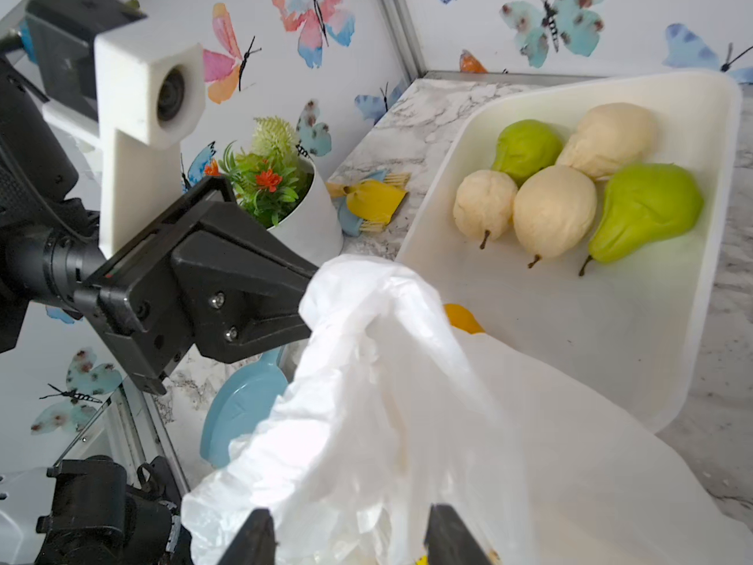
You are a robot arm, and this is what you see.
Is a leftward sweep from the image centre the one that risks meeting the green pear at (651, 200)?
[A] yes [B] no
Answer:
B
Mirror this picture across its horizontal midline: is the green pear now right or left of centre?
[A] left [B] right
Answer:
B
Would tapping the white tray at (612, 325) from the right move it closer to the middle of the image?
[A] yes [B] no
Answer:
A
